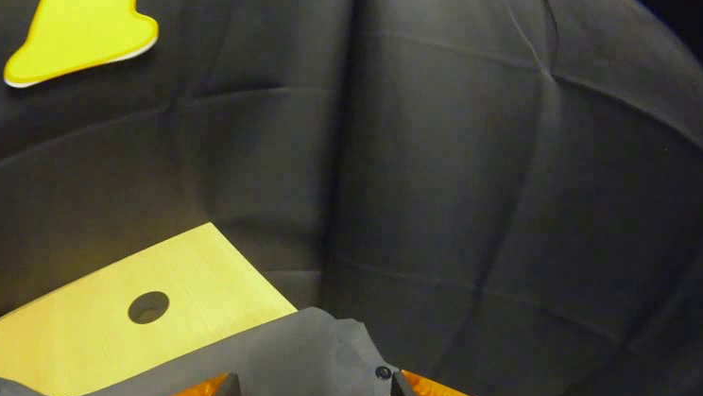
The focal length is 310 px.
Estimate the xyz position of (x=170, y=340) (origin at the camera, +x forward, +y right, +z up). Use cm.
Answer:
(24.5, -19.1, -16.7)

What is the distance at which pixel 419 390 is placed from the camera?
10.6 cm

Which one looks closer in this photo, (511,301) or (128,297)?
(128,297)

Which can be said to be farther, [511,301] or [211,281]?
[511,301]

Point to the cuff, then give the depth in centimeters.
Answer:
(316, 373), 19.4 centimeters

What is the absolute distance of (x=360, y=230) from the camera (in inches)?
19.77

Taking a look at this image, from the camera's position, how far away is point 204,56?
320 mm

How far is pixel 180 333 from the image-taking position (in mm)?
257

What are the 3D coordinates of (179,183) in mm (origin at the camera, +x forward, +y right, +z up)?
(379, -240, 31)

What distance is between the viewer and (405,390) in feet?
0.351

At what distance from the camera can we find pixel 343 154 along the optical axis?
0.488 metres

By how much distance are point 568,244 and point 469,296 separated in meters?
0.198

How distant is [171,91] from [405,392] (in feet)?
1.335

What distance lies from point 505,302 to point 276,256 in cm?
42.7

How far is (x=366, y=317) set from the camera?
53.9 cm

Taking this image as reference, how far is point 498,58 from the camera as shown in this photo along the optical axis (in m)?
0.345

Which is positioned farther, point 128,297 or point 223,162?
point 223,162

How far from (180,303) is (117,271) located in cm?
13.7
